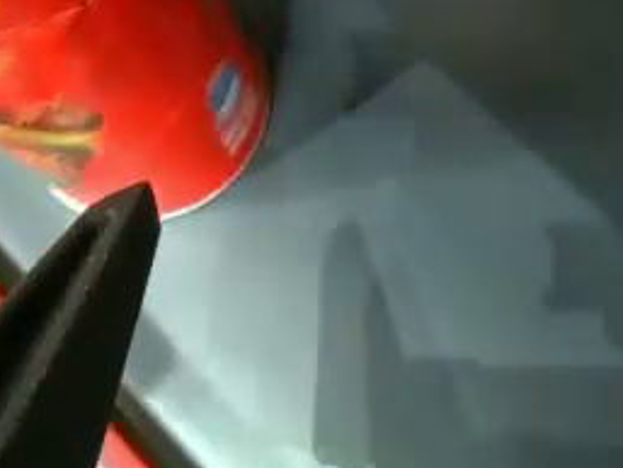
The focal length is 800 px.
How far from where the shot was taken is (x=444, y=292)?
0.716ft

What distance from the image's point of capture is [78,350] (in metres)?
0.095

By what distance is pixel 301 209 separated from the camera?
0.753 feet

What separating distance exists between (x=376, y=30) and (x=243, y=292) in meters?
0.090

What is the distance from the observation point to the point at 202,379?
221 mm

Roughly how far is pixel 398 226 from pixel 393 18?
0.067 meters

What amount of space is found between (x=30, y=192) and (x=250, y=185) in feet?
0.215

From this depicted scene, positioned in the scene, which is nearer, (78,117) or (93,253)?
(93,253)

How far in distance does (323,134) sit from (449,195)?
0.136ft

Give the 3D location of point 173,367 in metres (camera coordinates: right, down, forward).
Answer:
(-0.037, 0.036, 0.223)

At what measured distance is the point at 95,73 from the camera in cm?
16.0

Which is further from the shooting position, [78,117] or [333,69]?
[333,69]

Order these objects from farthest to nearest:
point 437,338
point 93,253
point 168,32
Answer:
point 437,338 > point 168,32 > point 93,253

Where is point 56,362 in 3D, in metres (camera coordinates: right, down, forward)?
(-0.027, 0.014, 0.090)

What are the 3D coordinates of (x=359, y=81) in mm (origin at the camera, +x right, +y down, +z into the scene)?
(15, -46, 238)

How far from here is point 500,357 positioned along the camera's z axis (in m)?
0.212

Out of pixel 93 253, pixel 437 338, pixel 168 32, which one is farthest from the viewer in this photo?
pixel 437 338

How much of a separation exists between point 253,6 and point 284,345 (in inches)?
4.17

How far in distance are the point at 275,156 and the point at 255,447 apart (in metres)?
0.082

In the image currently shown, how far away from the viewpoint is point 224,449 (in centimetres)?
21.5

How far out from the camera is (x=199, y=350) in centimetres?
22.3

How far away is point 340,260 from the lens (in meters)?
0.224

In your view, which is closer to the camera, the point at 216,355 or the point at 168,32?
the point at 168,32
